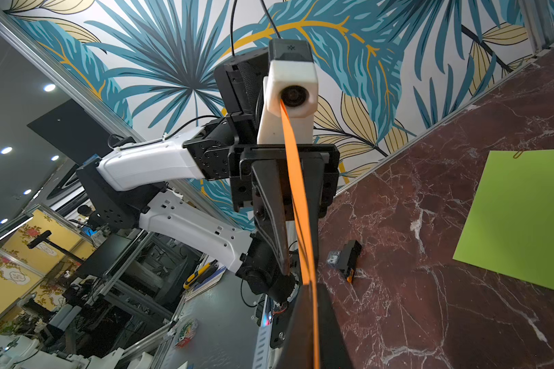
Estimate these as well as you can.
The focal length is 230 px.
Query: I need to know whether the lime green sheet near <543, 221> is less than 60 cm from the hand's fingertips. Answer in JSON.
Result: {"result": true}
